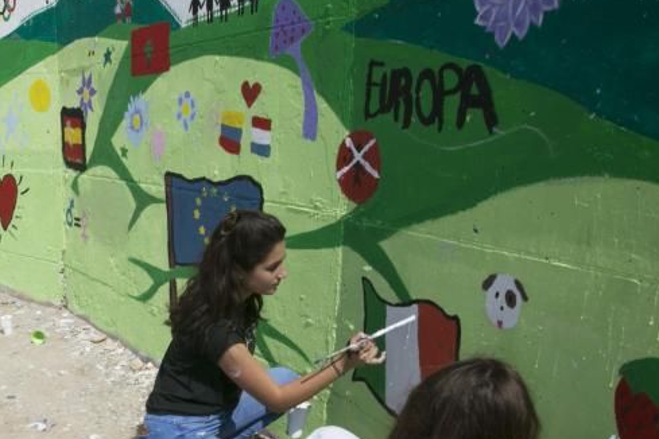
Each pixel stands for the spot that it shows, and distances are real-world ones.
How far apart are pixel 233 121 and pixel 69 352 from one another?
230cm

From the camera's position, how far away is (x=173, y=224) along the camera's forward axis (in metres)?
4.46

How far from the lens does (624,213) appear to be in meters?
2.21

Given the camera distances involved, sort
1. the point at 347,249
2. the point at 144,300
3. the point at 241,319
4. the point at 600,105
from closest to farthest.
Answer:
the point at 600,105 < the point at 241,319 < the point at 347,249 < the point at 144,300

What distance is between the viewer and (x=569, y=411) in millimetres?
2398

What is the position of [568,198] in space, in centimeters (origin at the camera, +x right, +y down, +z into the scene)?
(71, -5, 235)

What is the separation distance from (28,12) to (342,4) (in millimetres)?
3515

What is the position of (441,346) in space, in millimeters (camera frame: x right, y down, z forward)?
(417, 496, 2821)

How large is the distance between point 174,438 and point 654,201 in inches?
73.9

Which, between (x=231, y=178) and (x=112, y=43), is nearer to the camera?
(x=231, y=178)

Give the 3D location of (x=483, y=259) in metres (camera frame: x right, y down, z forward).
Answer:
(0.52, 0.15, 2.63)

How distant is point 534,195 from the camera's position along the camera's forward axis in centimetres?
244

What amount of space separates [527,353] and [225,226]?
1134 mm

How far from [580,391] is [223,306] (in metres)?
1.22

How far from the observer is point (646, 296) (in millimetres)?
2180

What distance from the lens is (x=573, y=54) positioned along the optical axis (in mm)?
2313

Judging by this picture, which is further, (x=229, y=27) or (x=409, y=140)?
(x=229, y=27)

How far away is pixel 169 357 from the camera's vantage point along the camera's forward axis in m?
2.84

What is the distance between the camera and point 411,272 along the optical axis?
115 inches

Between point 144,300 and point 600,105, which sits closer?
point 600,105

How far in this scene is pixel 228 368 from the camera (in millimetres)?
2574

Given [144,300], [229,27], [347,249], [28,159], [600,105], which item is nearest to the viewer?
[600,105]

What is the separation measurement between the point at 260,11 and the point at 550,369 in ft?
7.38
